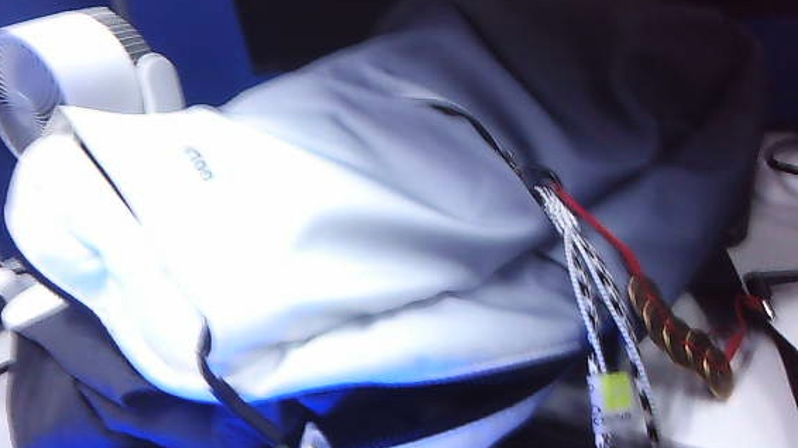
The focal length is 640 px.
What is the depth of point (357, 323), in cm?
31.3
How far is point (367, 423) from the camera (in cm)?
31.6
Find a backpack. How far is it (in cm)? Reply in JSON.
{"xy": [339, 252], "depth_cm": 32.7}
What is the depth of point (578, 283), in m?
0.308
